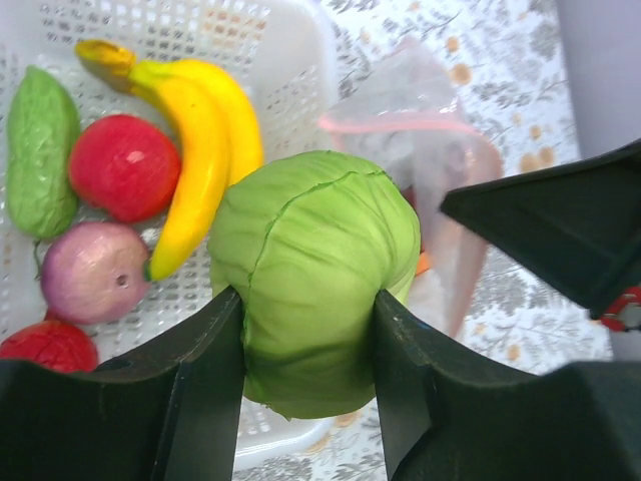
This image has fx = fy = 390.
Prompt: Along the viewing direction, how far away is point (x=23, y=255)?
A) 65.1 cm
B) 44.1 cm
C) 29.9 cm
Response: C

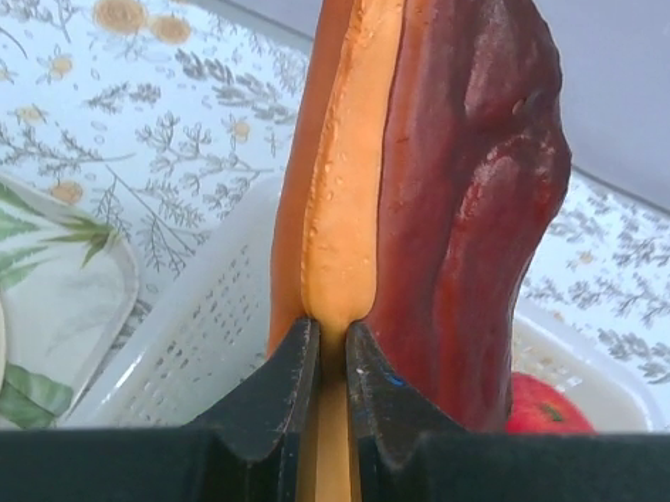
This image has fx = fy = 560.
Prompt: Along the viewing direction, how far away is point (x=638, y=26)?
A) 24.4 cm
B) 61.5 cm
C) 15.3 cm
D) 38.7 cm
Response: D

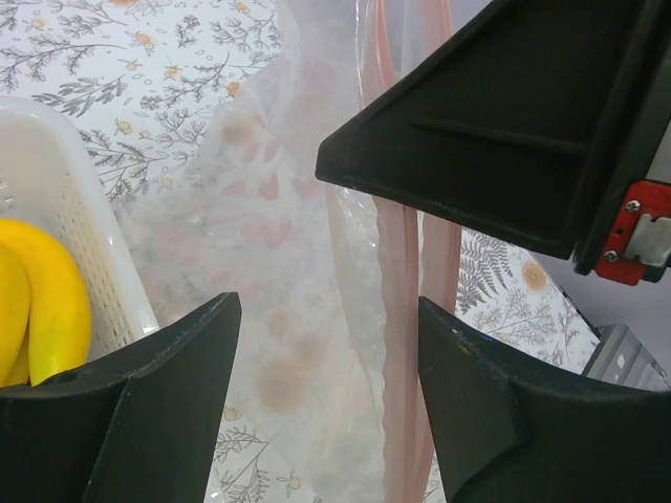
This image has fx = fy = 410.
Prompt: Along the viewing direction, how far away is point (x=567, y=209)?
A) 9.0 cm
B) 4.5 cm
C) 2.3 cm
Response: A

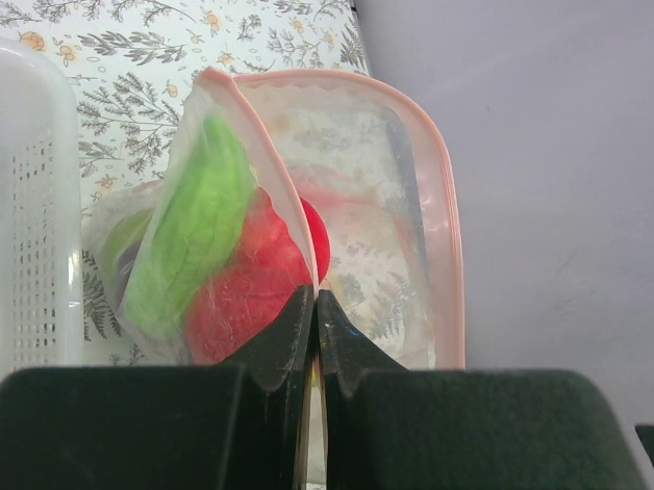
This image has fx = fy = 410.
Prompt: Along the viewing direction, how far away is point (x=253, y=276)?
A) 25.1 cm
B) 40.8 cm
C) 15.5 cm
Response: C

